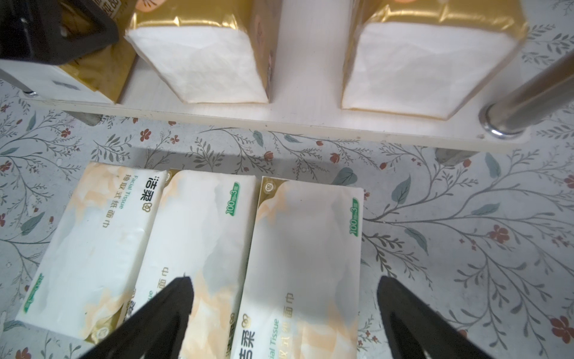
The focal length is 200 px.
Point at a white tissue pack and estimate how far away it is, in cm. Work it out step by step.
Location: (297, 318)
Opposite edges: (247, 267), (359, 273)
Span in pixels = √((359 − 247)² + (273 − 267)²) = 112 px
Physical span ≈ 8.4 cm
Distance from the camera = focal length × physical span / span in pixels = 200 × 8.4 / 112 = 15.0 cm
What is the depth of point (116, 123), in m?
0.286
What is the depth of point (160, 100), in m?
0.203
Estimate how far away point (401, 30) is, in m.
0.105
